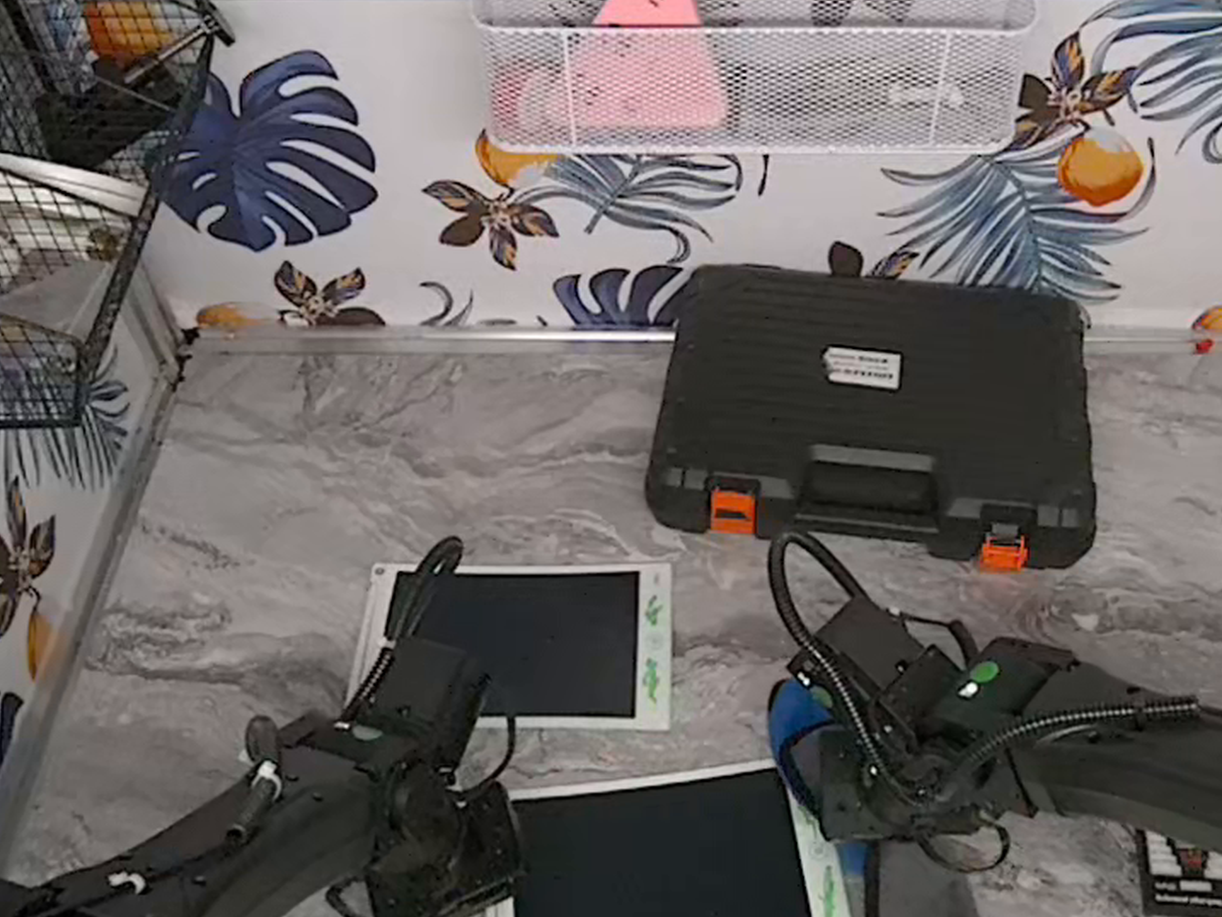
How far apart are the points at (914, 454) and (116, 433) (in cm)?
74.5
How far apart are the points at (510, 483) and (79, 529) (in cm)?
38.6
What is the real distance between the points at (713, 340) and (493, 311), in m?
0.258
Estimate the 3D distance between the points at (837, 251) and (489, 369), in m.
0.352
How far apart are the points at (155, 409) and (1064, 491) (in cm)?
86.7
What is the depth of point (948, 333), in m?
1.205
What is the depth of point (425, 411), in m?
1.195
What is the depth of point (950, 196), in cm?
115.6
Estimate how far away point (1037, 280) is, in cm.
124.1
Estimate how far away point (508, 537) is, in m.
1.096
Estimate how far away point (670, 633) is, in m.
1.033
